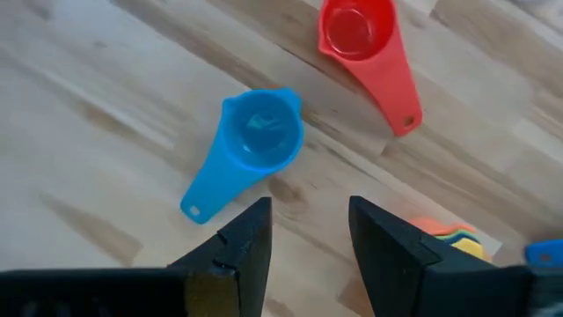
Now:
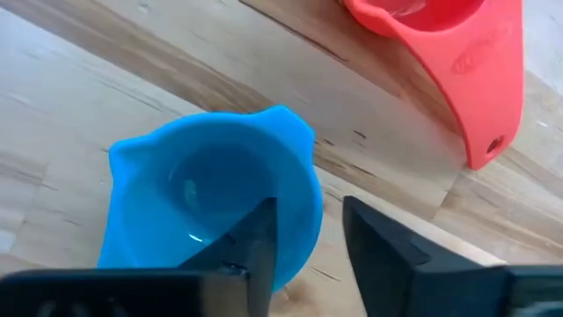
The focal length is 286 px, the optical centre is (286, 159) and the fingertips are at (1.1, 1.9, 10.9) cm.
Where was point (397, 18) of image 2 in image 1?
[340, 54]
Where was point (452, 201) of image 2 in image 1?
[388, 152]
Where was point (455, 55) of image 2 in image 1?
[372, 73]
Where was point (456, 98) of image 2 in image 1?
[377, 95]
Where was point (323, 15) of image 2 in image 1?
[314, 52]
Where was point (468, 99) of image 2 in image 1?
[383, 95]
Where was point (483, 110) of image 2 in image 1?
[393, 101]
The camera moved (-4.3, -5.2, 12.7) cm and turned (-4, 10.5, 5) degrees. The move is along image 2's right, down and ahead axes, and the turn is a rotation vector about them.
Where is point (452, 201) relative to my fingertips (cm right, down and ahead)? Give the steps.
In image 1: (388, 152)
Lens distortion: small
With the camera's turn undone = (388, 152) rotated by (4, -10.5, -5) degrees = (331, 126)
Shift in x = 331 − 452 = -121 px
Pixels from centre = 331 − 286 = 45 px
Depth = (focal length × move right − pixels from centre × move ahead) ÷ shift = (286 × (-4.3) − 45 × 12.7) ÷ (-121) = (-1229.8 − 571.5) ÷ (-121) = -1801.3 ÷ (-121) = 14.9 cm
Right of the camera ≈ 8.8 cm
Down from the camera ≈ 2.2 cm
From the fingertips = (right, down, depth) − fingertips = (8.8, 2.2, 14.9) − (1.1, 1.9, 10.9) = (7.7, 0.3, 4.0) cm
Between the fingers? no
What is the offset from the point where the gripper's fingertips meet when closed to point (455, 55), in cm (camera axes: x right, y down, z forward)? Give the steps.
In image 1: (372, 73)
Lens distortion: small
With the camera's turn undone = (372, 73) rotated by (4, -10.5, -5) degrees = (310, 49)
Shift in x = 310 − 455 = -145 px
Pixels from centre = 310 − 286 = 24 px
Depth = (focal length × move right − pixels from centre × move ahead) ÷ shift = (286 × (-4.3) − 24 × 12.7) ÷ (-145) = (-1229.8 − 304.8) ÷ (-145) = -1534.6 ÷ (-145) = 10.6 cm
Right of the camera = (x − centre x) × depth ÷ focal length = (455 − 286) × 10.6 ÷ 286 = 6.3 cm
Down from the camera = (y − centre y) × depth ÷ focal length = (55 − 159) × 10.6 ÷ 286 = -3.9 cm
From the fingertips = (right, down, depth) − fingertips = (6.3, -3.9, 10.6) − (1.1, 1.9, 10.9) = (5.2, -5.8, -0.3) cm
Between the fingers? no
